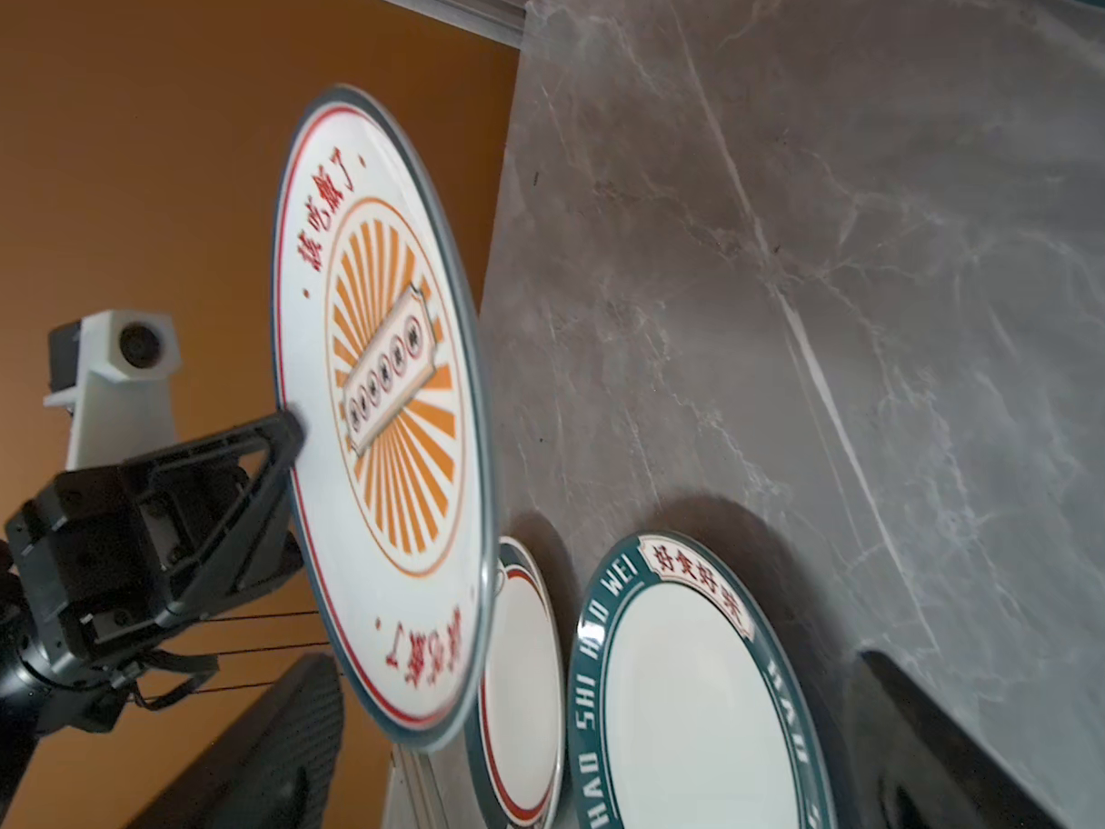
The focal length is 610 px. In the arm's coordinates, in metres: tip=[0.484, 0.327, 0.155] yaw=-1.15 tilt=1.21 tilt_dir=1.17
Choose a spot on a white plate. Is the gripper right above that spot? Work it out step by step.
White plate: pixel (703, 803)
Spot straight below the gripper: (1062, 630)
Offset right in the image ≈ -0.154 m
Offset up in the image ≈ -0.083 m
Image right, in the arm's axes = (cos(yaw), sin(yaw)) = (cos(-1.15), sin(-1.15)) = (0.408, -0.913)
Image up, in the arm's axes = (-sin(yaw), cos(yaw)) = (0.913, 0.408)
Move = offset right × image right + offset up × image up = -0.154 × (0.408, -0.913) + (-0.083) × (0.913, 0.408) = (-0.139, 0.107) m
Goal = tip + move = (0.484, 0.327) + (-0.139, 0.107) = (0.345, 0.434) m
Length of the move = √((-0.139)² + 0.107²) = 0.175 m
Lined up (within 0.02 m)? 0.175 ≥ 0.02, so no
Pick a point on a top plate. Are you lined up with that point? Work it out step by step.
Top plate: pixel (370, 292)
Spot straight below the gripper: (1062, 630)
Offset right in the image ≈ -0.104 m
Offset up in the image ≈ 0.090 m
Image right, in the arm's axes = (cos(yaw), sin(yaw)) = (cos(-1.15), sin(-1.15)) = (0.408, -0.913)
Image up, in the arm's axes = (-sin(yaw), cos(yaw)) = (0.913, 0.408)
Move = offset right × image right + offset up × image up = -0.104 × (0.408, -0.913) + 0.090 × (0.913, 0.408) = (0.040, 0.132) m
Goal = tip + move = (0.484, 0.327) + (0.040, 0.132) = (0.524, 0.459) m
Length of the move = √(0.040² + 0.132²) = 0.138 m
Lined up (within 0.02 m)? 0.138 ≥ 0.02, so no
